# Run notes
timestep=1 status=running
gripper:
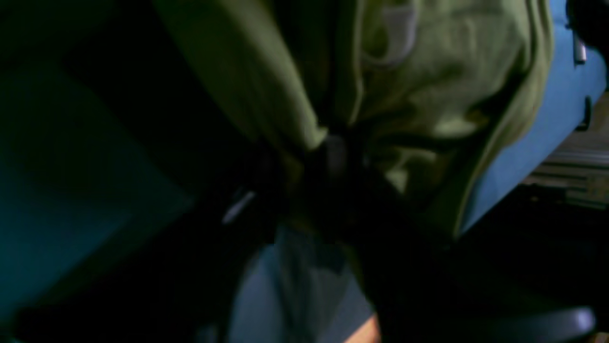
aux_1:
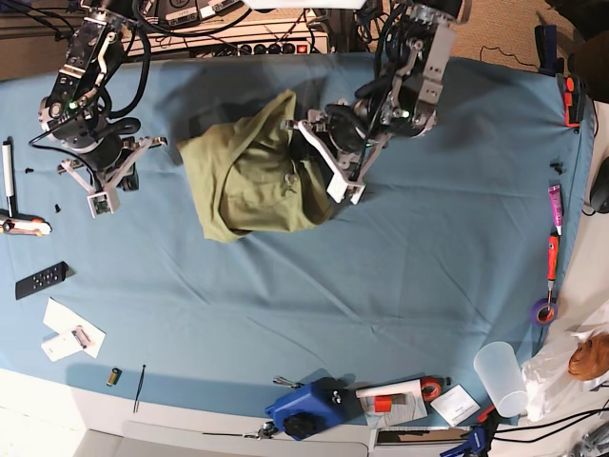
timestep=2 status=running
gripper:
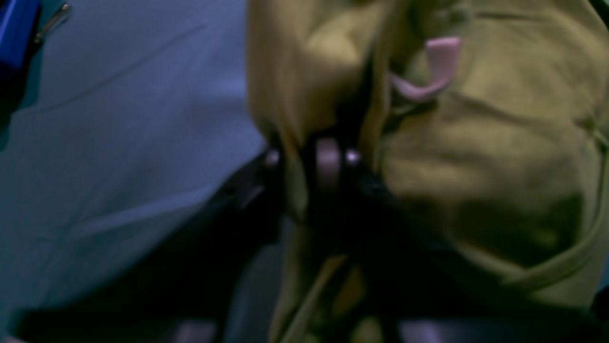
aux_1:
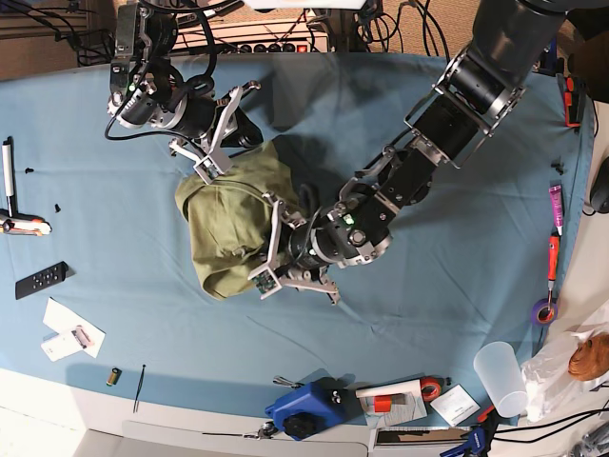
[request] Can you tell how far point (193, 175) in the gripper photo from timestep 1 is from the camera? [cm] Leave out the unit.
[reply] 9.1
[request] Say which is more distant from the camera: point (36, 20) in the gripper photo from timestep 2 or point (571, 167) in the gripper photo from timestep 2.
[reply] point (36, 20) in the gripper photo from timestep 2
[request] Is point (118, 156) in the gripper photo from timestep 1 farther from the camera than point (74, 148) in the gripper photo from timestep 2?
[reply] No.
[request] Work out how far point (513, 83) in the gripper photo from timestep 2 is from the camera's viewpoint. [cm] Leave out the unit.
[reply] 15.0
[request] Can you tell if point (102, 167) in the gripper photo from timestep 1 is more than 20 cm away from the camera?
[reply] No.
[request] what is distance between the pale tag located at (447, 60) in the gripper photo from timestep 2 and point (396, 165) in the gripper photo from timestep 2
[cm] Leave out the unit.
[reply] 7.3
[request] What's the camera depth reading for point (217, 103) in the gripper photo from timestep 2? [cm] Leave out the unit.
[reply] 19.4
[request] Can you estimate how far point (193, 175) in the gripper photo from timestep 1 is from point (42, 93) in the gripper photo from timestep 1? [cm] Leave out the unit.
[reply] 4.4
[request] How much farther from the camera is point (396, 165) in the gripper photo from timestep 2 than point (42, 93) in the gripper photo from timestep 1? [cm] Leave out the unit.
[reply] 8.4
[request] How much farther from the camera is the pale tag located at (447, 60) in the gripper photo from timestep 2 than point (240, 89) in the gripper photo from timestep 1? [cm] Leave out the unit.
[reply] 6.8
